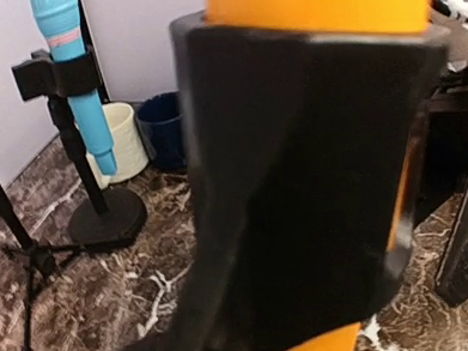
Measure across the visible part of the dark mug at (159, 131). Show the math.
Actual size ≈ 11.1 cm
Opposite edges: (155, 96), (165, 169)
Size in the image = √((165 - 155)² + (169 - 96)²) = 74 px
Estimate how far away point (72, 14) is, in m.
0.331
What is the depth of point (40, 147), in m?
0.706
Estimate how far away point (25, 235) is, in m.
0.382
